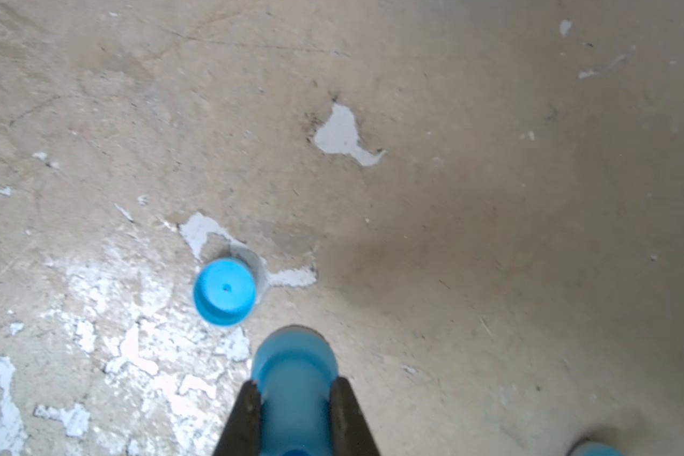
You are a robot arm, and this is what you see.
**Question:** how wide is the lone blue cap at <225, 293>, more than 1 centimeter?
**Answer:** yes

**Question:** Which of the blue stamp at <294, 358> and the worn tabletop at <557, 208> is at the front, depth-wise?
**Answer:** the blue stamp

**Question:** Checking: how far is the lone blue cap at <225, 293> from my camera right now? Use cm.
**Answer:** roughly 15.6 centimeters

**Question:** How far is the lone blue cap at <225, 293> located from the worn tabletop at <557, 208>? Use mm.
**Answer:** roughly 153 millimeters

